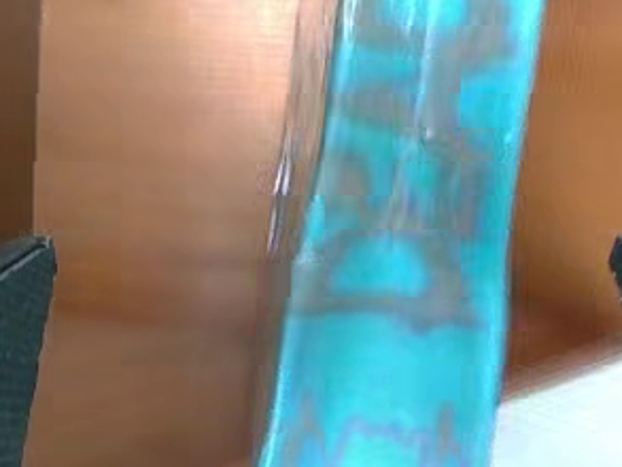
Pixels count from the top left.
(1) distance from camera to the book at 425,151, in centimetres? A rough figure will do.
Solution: 10 centimetres.
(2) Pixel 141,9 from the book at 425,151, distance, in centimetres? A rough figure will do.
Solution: Straight line: 18 centimetres.
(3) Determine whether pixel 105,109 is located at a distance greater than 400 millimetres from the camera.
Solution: no
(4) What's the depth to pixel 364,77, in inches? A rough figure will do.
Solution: It's about 4 inches away.
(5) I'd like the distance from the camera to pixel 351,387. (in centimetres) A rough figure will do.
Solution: I'd say 10 centimetres.
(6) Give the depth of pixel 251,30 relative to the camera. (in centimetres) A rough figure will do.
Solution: Maybe 26 centimetres.
